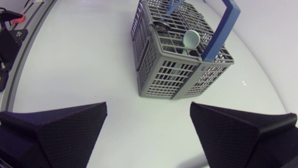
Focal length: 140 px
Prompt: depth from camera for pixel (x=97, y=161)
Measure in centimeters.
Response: 18.3

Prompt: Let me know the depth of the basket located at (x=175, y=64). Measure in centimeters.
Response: 20.5

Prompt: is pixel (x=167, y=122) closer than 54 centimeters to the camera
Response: yes

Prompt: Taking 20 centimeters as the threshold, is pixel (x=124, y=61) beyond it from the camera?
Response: yes

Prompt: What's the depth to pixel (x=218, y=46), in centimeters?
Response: 18.1

